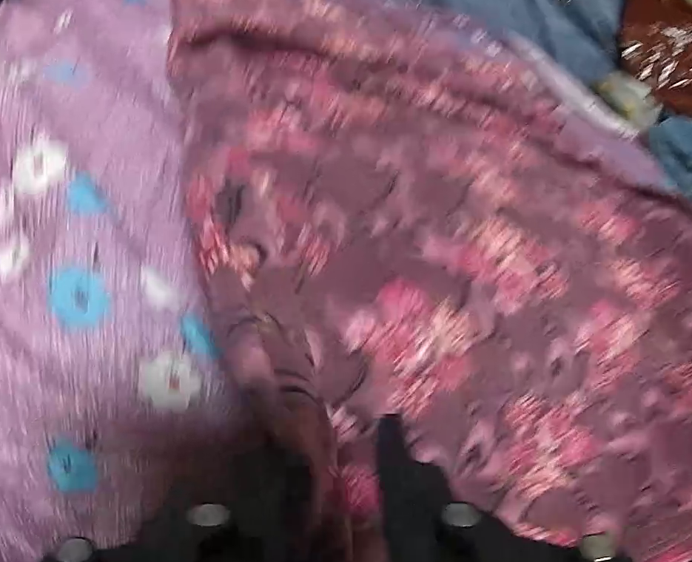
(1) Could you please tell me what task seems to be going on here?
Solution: Possibly handling or arranging fabric
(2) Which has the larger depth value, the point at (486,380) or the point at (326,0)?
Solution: point at (326,0)
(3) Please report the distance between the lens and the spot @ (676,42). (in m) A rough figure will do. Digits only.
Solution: 0.60
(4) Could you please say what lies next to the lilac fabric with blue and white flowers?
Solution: A mauve cloth with pink flowers lies next to it, on its right.
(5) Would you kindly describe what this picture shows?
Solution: A slightly blurry view past dark gripper parts shows a mauve cloth with pink flowers beside a lilac fabric with blue and white flowers, with some blue fabric and a shiny brown item at the top right.
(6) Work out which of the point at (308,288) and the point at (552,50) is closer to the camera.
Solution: point at (308,288)
